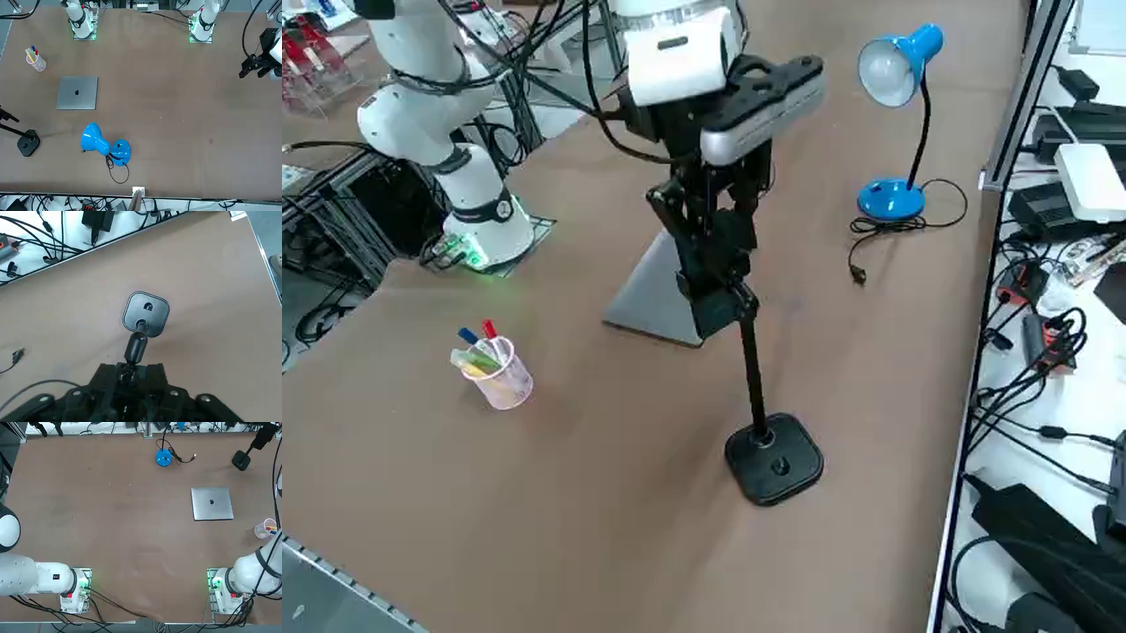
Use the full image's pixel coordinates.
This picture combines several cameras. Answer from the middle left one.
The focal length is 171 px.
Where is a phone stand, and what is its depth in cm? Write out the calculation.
Location: (146, 312)
Opposite edges: (125, 307), (166, 321)
Span in the image = √((166 - 125)² + (321 - 307)²) = 43 px
Real span ≈ 12.6 cm
Distance from the camera = focal length · real span / span in the image = 171 · 12.6 / 43 = 50.1 cm
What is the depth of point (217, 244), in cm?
51.5
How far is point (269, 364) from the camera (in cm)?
51.6
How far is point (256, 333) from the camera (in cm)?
51.6
